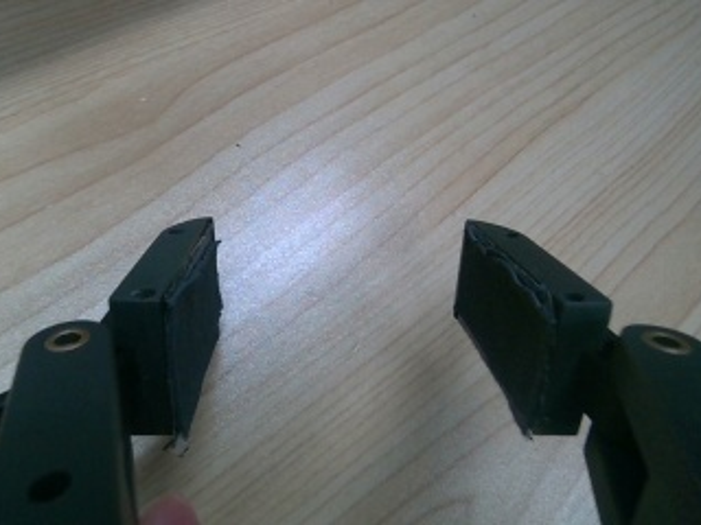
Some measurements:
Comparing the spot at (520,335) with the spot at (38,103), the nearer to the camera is the spot at (520,335).
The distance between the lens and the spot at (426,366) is 0.118 meters.
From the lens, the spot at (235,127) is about 0.131 meters away.
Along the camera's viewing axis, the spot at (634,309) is 0.141 meters out.
